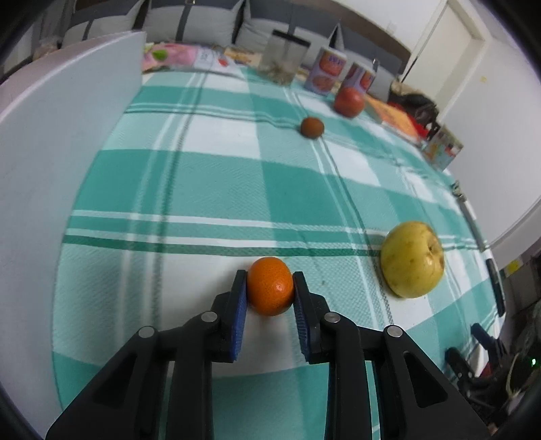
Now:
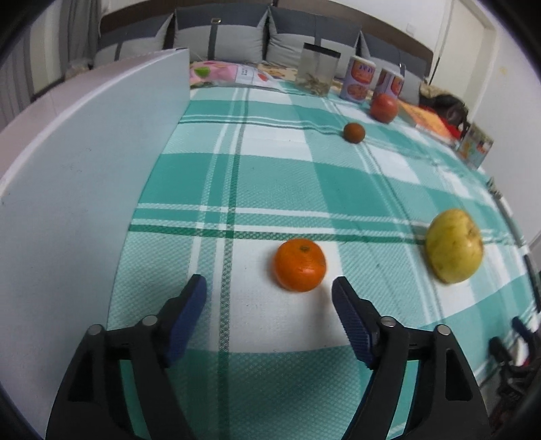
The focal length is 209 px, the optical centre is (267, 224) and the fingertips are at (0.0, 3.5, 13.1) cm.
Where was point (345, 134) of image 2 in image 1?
[302, 129]
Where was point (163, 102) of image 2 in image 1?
[106, 92]
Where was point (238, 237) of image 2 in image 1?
[169, 251]
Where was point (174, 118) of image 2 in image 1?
[120, 108]
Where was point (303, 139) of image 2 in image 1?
[254, 133]
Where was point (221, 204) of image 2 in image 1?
[153, 211]
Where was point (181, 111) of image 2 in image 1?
[129, 99]
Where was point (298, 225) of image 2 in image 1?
[235, 237]
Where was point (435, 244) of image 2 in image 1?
[391, 259]
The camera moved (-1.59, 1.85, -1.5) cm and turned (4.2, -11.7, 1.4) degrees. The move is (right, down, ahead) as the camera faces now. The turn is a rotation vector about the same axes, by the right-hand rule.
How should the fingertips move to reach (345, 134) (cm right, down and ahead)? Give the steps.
Match in image 1: (302, 129)
Lens distortion: too large to triangulate
Depth ~ 25.7 cm
Right of the camera ~ 10.8 cm
Down from the camera ~ -12.4 cm
From the fingertips = (right, down, depth) - fingertips = (10.8, -12.4, 25.7) - (0.0, 3.5, 13.1) = (10.8, -15.9, 12.6) cm
Is that point where the fingertips would close? no
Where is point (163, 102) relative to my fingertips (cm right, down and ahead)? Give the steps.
Match in image 1: (106, 92)
Lens distortion: too large to triangulate
Depth ~ 17.3 cm
Right of the camera ~ -11.0 cm
Down from the camera ~ -12.8 cm
From the fingertips = (right, down, depth) - fingertips = (-11.0, -12.8, 17.3) - (0.0, 3.5, 13.1) = (-11.0, -16.3, 4.2) cm
Is that point where the fingertips would close? no
